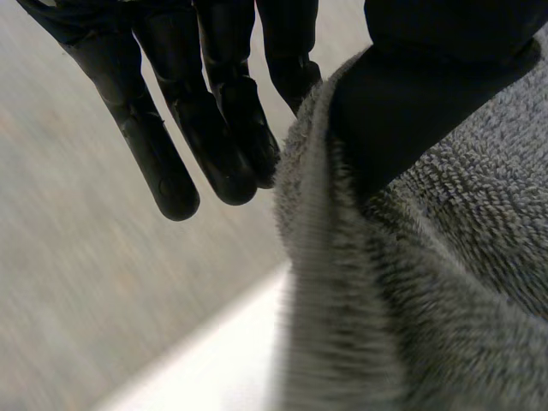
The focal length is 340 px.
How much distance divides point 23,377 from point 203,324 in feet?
0.872

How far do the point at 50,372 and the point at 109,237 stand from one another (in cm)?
21.8

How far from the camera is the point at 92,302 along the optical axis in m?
0.515

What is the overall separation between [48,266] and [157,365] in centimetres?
23.5

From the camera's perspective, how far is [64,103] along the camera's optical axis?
1.573 feet

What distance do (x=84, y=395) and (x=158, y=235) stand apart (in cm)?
27.4

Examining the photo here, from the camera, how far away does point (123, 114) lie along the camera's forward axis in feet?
0.394

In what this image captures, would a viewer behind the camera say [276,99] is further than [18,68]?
Yes

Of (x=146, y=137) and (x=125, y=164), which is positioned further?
(x=125, y=164)

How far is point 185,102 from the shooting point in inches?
4.98

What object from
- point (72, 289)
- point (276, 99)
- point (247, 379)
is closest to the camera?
point (247, 379)

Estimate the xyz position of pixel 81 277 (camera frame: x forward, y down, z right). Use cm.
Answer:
(50.7, 10.6, -29.4)

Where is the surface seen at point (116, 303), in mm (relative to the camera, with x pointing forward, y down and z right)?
(528, 151, -251)

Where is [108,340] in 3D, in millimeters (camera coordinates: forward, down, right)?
(529, 209, -264)

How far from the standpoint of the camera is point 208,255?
22.75 inches

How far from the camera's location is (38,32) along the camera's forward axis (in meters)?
0.463

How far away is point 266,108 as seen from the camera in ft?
1.955

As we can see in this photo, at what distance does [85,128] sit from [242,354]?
40.3 centimetres

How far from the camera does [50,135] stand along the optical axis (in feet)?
1.564

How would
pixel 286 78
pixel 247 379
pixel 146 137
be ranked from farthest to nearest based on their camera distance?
pixel 247 379 → pixel 286 78 → pixel 146 137

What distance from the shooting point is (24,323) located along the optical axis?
0.484 m

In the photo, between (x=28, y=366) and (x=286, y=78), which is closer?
(x=286, y=78)

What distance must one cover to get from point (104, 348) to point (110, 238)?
175mm
